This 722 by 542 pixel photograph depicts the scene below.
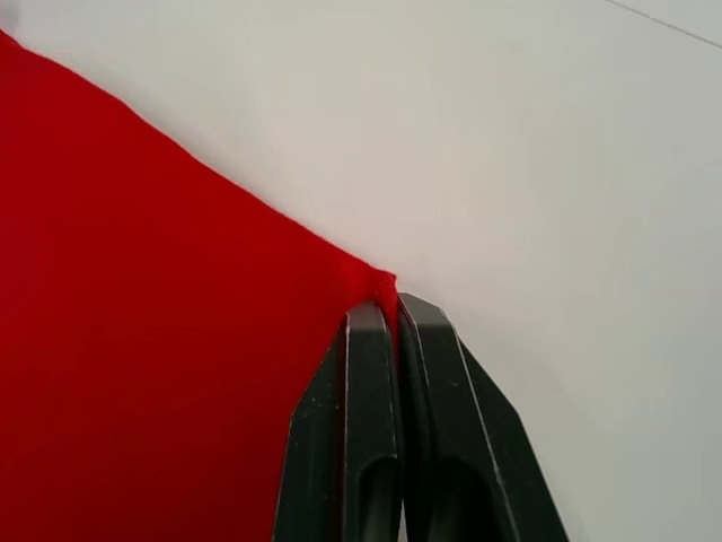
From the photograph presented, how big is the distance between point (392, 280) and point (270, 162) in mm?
51

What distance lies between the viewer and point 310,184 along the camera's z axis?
0.12 m

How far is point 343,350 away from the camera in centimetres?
7.2

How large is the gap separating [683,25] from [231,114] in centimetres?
15.6

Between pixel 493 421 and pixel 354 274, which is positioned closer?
pixel 493 421

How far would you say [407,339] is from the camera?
75mm

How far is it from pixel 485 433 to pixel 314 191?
0.263 ft

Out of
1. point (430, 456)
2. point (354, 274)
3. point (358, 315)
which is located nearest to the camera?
point (430, 456)

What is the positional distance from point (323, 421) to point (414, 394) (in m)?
0.01

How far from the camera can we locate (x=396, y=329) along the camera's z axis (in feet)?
0.28

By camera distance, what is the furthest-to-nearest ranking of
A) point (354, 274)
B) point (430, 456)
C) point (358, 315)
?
point (354, 274)
point (358, 315)
point (430, 456)

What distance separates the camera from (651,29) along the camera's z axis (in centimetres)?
15.1

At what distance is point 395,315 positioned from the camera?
3.50 inches

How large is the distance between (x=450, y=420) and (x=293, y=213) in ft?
0.26

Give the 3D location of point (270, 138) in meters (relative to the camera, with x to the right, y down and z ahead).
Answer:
(-0.026, -0.038, 0.129)

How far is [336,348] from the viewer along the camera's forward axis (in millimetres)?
74

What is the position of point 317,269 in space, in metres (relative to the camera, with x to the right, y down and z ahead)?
(-0.011, 0.000, 0.116)

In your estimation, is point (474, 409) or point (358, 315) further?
point (358, 315)

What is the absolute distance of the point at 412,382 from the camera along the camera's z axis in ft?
0.22

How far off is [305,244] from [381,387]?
2.51 inches

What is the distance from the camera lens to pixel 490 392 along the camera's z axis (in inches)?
2.50

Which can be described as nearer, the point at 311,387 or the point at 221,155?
the point at 311,387

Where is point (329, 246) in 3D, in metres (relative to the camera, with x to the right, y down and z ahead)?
(-0.008, -0.006, 0.118)
